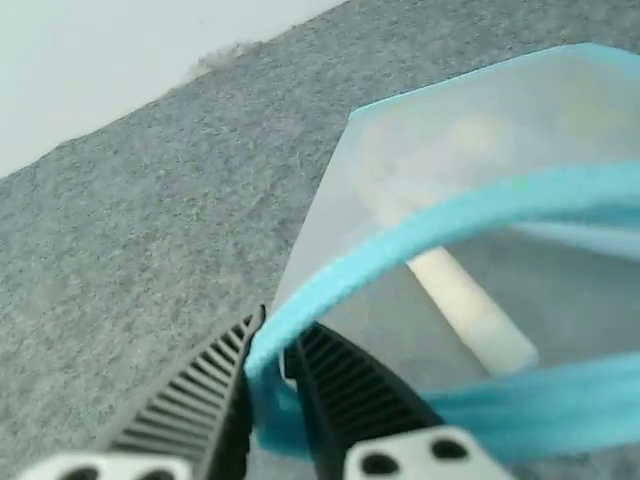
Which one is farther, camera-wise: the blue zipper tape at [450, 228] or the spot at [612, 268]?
The spot at [612, 268]
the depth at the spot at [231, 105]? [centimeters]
Roughly 33.1 cm
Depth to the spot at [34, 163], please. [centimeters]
Roughly 37.5 cm
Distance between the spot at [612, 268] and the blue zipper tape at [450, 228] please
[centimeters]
Roughly 11.6 cm
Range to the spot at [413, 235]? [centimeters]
Roughly 8.6 cm
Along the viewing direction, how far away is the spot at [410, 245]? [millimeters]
Roughly 86 mm
